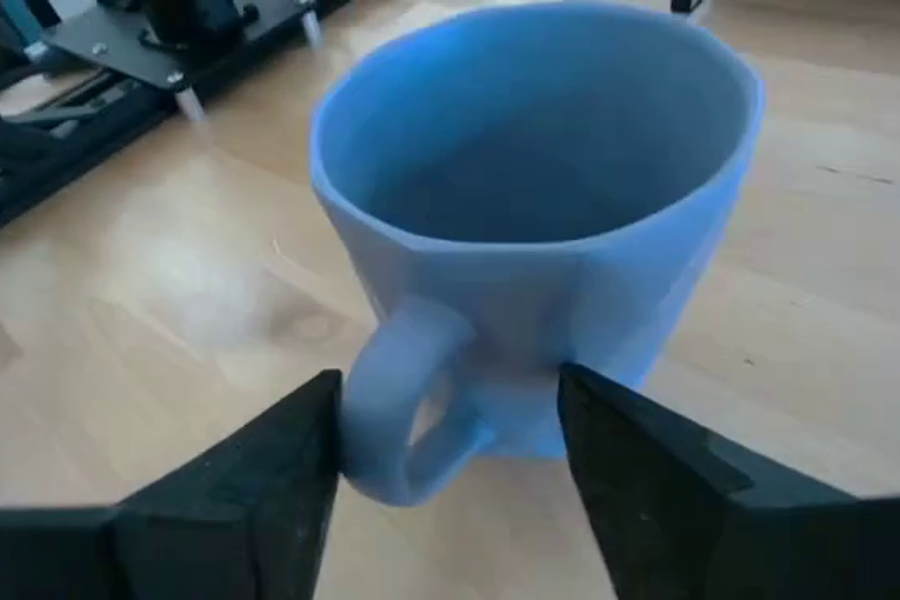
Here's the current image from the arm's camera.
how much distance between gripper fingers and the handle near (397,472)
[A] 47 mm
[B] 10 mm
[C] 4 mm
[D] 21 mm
D
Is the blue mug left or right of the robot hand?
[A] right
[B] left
A
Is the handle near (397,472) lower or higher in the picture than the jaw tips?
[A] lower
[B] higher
A
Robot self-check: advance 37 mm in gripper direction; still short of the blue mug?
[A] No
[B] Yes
B
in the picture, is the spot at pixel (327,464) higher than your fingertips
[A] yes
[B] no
B
